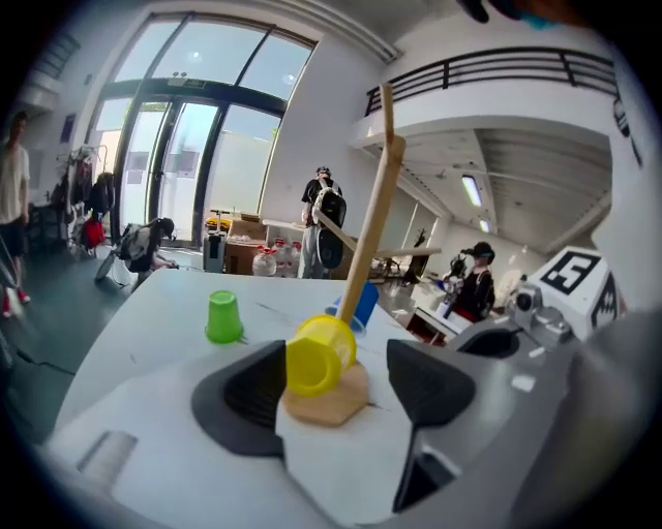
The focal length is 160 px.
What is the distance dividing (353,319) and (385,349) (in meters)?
0.199

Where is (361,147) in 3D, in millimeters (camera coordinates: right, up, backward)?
(465, 2140, -2441)

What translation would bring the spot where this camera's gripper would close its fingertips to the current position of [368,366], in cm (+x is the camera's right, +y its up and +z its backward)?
(5.6, -14.9, -16.2)

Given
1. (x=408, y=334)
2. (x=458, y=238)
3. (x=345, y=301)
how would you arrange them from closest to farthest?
1. (x=345, y=301)
2. (x=408, y=334)
3. (x=458, y=238)

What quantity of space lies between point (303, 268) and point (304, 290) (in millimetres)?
1502

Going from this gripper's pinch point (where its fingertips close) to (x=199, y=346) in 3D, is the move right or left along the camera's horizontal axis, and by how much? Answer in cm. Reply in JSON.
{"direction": "left", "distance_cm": 23.9}

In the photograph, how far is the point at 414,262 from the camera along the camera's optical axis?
4.557 m

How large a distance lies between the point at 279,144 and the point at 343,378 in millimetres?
2806

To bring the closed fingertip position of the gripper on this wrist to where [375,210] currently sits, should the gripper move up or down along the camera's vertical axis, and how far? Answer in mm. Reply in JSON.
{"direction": "up", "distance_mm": 106}

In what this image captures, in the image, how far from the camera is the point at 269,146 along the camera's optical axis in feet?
6.857

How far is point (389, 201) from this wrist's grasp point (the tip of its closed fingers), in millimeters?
130

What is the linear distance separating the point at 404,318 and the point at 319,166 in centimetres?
304.4

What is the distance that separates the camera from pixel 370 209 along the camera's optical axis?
147 mm

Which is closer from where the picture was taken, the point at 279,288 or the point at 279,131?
the point at 279,288

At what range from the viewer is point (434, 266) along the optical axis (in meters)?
5.237

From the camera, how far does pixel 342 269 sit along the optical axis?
134.96 inches

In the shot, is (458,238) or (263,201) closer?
(263,201)

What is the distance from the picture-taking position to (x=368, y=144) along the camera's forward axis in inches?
87.75

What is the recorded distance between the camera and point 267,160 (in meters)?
2.172

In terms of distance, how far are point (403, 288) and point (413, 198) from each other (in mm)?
2568

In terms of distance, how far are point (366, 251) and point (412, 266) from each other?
5015 mm

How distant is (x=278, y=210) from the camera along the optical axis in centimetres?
235.1

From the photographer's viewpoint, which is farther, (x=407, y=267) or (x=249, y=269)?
(x=407, y=267)

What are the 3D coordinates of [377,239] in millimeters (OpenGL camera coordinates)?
(42, 25, -155)

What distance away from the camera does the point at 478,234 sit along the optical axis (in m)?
4.050

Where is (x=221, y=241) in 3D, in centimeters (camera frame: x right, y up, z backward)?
(-122.3, 24.3, -144.4)

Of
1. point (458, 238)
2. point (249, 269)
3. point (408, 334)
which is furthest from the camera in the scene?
point (458, 238)
